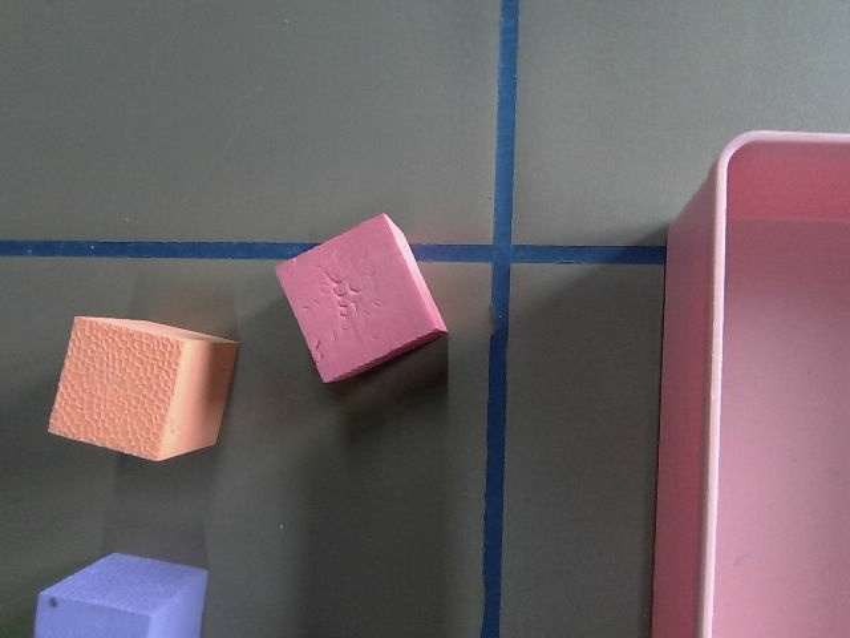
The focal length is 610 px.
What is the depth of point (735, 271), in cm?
32.0
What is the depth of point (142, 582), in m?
0.326
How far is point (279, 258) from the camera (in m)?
0.355
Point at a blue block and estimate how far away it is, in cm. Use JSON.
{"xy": [128, 597], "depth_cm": 30.8}
